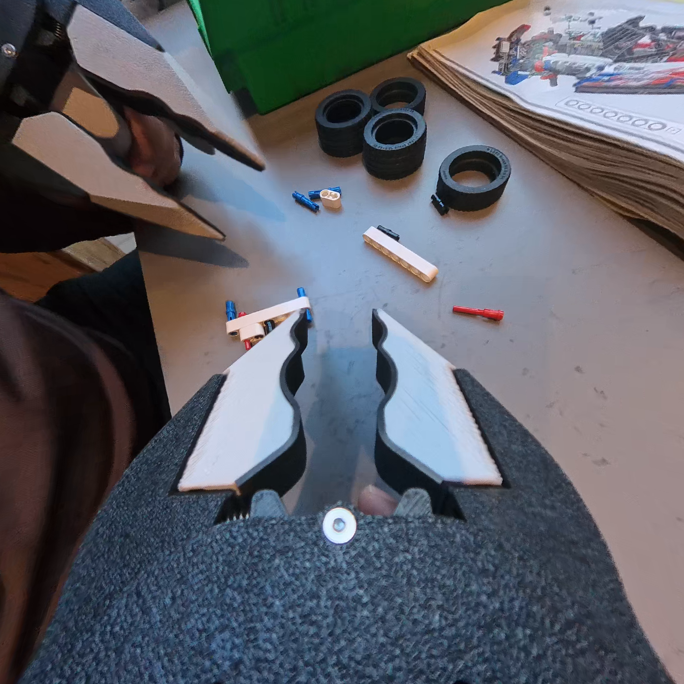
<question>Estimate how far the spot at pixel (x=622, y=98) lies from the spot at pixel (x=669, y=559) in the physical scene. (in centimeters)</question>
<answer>It comes to 23.6cm.</answer>
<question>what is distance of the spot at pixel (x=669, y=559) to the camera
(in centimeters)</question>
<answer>Depth: 11.4cm.</answer>
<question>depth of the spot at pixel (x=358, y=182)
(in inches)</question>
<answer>Estimated at 8.4in.</answer>
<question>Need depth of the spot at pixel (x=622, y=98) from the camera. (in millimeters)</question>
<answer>Looks like 166mm.</answer>
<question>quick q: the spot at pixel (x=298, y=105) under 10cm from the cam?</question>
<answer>No.</answer>
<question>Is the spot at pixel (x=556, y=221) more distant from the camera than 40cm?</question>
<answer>No.</answer>
